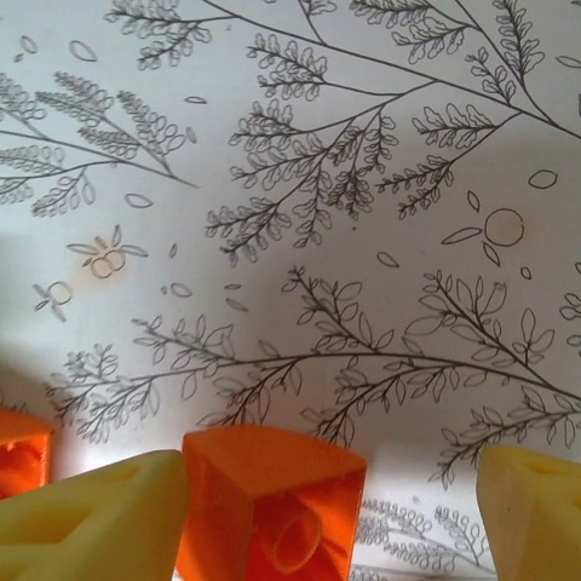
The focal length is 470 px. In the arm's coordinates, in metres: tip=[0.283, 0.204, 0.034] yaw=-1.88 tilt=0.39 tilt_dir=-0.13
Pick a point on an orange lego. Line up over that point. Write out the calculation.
Orange lego: at (277, 493)
Where the gripper would land: (337, 444)
Offset right in the picture ≈ -0.010 m
Offset up in the picture ≈ -0.003 m
Picture right, in the arm's axes = (cos(yaw), sin(yaw)) = (cos(-1.88), sin(-1.88)) = (-0.304, -0.953)
Picture up, in the arm's axes = (-sin(yaw), cos(yaw)) = (0.953, -0.304)
Move = offset right × picture right + offset up × picture up = -0.010 × (-0.304, -0.953) + (-0.003) × (0.953, -0.304) = (0.000, 0.010) m
Target = tip + move = (0.283, 0.204) + (0.000, 0.010) = (0.283, 0.214) m
Length of the move = √(0.000² + 0.010²) = 0.010 m
Already lined up (within 0.02 m)? 0.010 < 0.02, so yes
